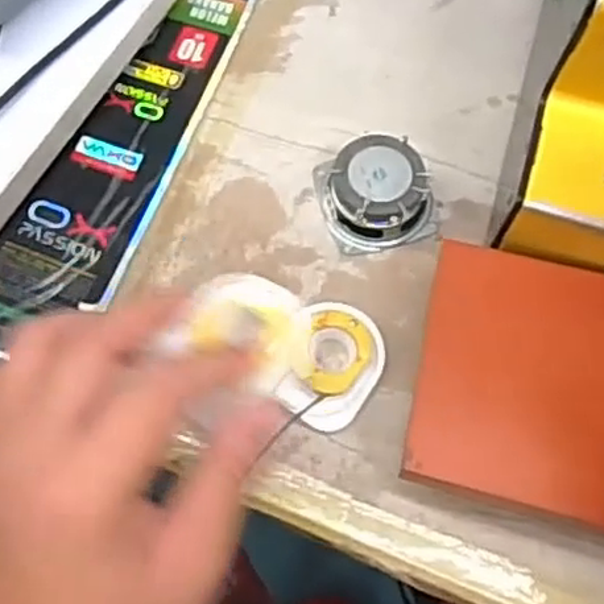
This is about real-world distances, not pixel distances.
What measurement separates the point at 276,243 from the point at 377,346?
0.073m

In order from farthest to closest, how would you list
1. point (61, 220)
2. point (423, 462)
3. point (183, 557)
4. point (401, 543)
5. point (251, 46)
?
point (251, 46) → point (61, 220) → point (401, 543) → point (423, 462) → point (183, 557)

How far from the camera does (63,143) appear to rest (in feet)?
1.422

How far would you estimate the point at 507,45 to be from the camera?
0.470 metres

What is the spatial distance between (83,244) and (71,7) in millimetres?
143

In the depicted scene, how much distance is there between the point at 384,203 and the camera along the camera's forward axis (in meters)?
0.404

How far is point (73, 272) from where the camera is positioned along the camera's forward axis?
1.360 feet

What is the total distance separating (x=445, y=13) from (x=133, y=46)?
18.3 cm

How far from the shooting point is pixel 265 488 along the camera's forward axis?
384 mm

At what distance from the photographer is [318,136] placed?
0.451m

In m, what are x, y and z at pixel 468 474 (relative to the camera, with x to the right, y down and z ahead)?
(0.065, 0.067, 0.357)

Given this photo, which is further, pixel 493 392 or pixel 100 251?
pixel 100 251

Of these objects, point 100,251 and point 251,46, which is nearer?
point 100,251

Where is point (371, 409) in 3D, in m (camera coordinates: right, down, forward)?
(0.030, 0.047, 0.396)

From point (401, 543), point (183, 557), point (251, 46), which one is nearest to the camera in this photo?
point (183, 557)

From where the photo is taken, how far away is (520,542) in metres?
0.385

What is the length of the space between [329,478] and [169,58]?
246 millimetres

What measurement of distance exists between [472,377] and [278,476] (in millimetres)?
95

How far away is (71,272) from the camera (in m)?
0.414

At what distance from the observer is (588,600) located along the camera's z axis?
1.245 feet

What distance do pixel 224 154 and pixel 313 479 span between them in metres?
0.172

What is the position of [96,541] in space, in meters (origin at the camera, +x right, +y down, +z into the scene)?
(-0.067, 0.077, 0.279)
